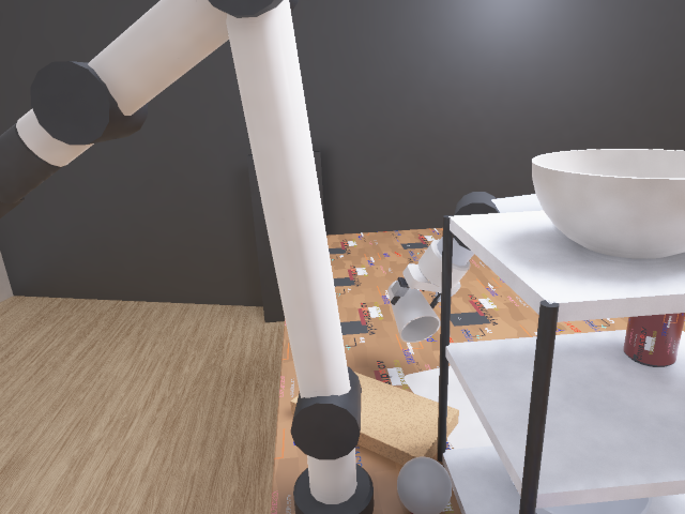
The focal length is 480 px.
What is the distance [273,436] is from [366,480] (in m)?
1.664

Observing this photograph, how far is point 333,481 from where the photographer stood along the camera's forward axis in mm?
557

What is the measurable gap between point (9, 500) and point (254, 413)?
995 millimetres

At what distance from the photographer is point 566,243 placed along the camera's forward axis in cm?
44.9

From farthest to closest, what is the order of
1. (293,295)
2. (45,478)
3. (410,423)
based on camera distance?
(45,478) → (410,423) → (293,295)

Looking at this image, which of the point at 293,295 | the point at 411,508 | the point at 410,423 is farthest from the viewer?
the point at 410,423

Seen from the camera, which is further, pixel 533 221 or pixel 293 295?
pixel 533 221

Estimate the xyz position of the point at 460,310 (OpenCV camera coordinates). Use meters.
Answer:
(0.277, 0.124, 1.122)

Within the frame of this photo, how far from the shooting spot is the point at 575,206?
38.4 centimetres

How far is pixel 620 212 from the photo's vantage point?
1.181 feet

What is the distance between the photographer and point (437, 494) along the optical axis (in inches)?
21.99

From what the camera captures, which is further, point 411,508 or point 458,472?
point 458,472

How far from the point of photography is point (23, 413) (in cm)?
238.1

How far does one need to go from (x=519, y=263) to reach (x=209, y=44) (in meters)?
0.335

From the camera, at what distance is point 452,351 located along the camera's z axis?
0.597 meters

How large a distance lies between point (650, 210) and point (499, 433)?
23.9cm

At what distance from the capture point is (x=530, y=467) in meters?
0.370

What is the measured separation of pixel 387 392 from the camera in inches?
30.99

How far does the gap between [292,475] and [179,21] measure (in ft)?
1.856

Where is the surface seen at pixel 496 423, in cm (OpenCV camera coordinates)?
(15.0, 16.3, 46.8)

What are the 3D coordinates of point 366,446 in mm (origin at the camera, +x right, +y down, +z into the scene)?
(35, 276, 700)

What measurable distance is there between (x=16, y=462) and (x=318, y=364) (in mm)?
2215

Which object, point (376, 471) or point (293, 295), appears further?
point (376, 471)
